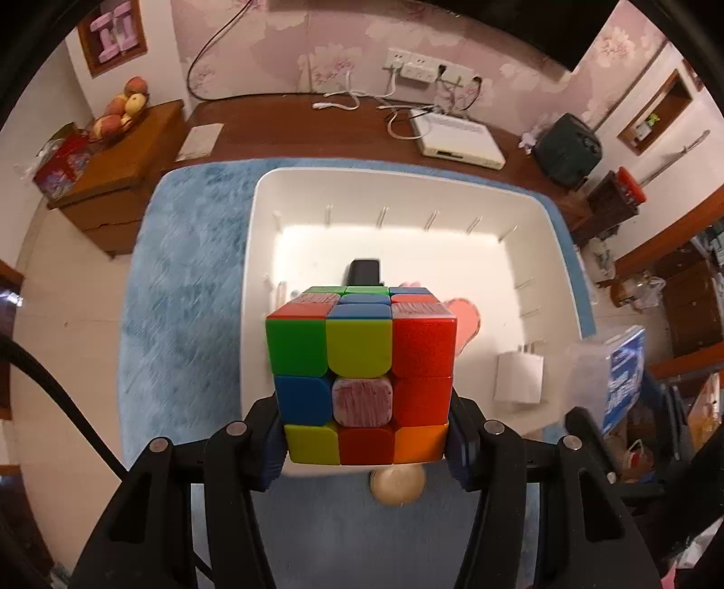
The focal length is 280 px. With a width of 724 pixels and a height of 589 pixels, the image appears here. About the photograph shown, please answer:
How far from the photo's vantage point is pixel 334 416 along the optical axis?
83 mm

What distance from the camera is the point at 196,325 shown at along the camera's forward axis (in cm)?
24.3

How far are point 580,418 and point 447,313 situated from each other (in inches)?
4.41

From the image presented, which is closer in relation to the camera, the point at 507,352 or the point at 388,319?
the point at 388,319

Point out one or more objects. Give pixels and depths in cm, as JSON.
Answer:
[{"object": "puzzle cube", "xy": [362, 372], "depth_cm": 7.9}, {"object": "white bin", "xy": [537, 257], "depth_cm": 28.2}]

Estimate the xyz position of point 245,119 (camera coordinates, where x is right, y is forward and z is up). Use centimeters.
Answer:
(-40.2, 73.8, 62.8)

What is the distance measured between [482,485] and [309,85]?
115.1 centimetres

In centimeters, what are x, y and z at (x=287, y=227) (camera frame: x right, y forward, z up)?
(-8.2, 28.8, 8.3)

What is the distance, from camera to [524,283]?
1.002 ft

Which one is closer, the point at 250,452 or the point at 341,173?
the point at 250,452

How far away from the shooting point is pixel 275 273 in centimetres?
26.8

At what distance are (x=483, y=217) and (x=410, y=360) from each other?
287 mm

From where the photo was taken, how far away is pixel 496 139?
0.911 m

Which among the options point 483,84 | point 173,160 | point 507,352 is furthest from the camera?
point 483,84

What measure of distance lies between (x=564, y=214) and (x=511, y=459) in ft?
4.272

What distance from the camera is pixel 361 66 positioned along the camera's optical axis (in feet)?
2.374

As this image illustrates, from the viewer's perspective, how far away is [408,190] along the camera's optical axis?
0.257m

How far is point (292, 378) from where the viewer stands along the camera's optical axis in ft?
0.263
